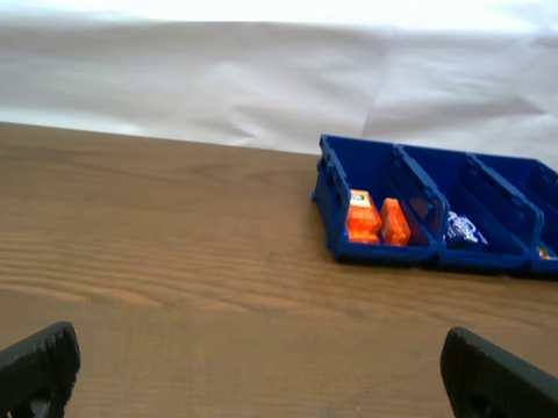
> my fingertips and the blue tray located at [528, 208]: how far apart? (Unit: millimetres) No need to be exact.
405
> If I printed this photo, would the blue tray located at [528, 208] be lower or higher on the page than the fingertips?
higher
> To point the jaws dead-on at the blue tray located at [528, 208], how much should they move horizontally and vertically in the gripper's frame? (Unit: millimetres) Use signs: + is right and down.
265, 96
